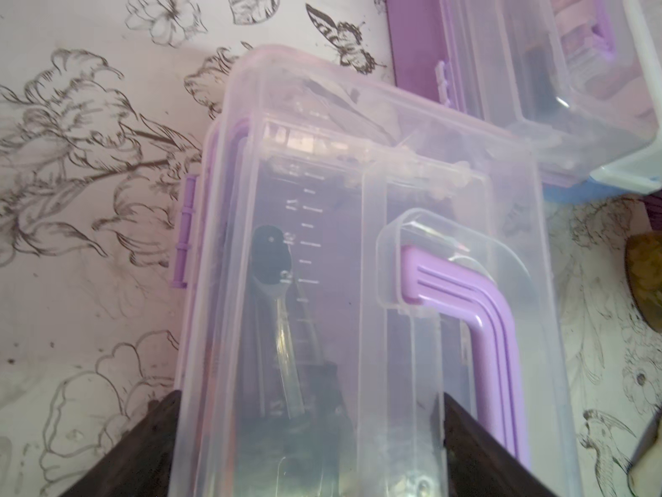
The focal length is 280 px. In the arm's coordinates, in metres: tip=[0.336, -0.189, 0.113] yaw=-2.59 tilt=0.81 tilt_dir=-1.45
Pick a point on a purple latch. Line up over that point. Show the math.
Purple latch: pixel (501, 401)
Going straight down, the gripper lands at: (246, 367)
Error right in the image ≈ 0.067 m
Error up in the image ≈ 0.000 m
Image right, in the arm's axes = (cos(yaw), sin(yaw)) = (cos(-2.59), sin(-2.59)) = (-0.852, -0.524)
Image up, in the arm's axes = (-sin(yaw), cos(yaw)) = (0.524, -0.852)
Move = error right * image right + error up * image up = 0.067 * (-0.852, -0.524) + 0.000 * (0.524, -0.852) = (-0.057, -0.035) m
Goal = tip + move = (0.336, -0.189) + (-0.057, -0.035) = (0.279, -0.224) m
Length of the move = sqrt((-0.057)^2 + (-0.035)^2) = 0.067 m
Lined up already (within 0.02 m)? 0.067 >= 0.02, so no
